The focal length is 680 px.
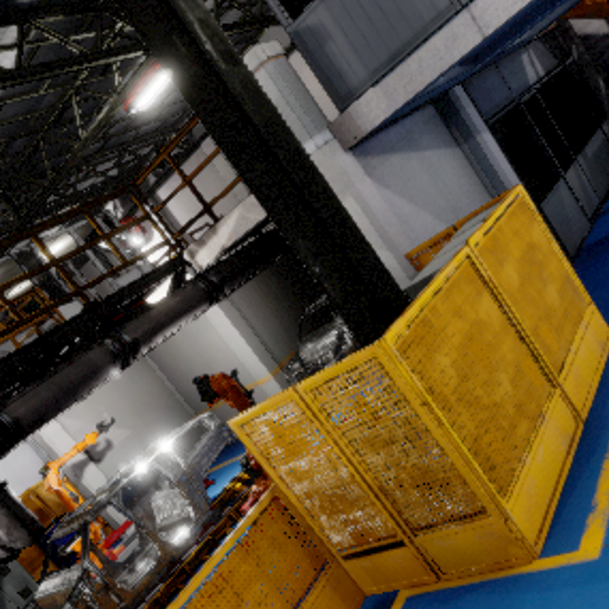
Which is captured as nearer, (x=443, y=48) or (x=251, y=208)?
(x=443, y=48)

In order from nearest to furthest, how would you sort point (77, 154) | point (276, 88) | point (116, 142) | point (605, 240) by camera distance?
point (276, 88) < point (605, 240) < point (77, 154) < point (116, 142)

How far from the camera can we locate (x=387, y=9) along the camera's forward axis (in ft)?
27.5

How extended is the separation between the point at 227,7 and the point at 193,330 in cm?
847

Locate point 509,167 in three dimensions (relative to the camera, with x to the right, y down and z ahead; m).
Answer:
(3.74, -2.39, 12.37)

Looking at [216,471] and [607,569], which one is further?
[216,471]

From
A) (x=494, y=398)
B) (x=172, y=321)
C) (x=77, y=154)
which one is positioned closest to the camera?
(x=494, y=398)

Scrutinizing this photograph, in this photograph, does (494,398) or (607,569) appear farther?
(494,398)

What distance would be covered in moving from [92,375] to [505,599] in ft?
19.8

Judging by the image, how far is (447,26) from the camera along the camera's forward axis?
806cm

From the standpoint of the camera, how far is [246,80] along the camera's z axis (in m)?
5.81

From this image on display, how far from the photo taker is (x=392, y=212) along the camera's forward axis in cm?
957

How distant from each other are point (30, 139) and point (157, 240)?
10.5 metres

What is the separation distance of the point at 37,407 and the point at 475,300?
211 inches

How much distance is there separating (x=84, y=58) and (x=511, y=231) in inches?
374

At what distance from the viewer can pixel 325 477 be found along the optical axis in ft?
19.9

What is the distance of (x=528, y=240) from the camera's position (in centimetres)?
770

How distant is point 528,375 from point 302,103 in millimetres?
4775

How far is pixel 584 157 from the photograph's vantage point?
1551 centimetres

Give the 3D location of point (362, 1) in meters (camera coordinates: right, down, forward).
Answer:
(0.73, -3.49, 8.49)

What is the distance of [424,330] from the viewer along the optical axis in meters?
5.57

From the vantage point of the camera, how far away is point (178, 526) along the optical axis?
11.9 metres

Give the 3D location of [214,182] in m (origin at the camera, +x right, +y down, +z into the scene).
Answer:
(-3.12, -4.25, 26.21)
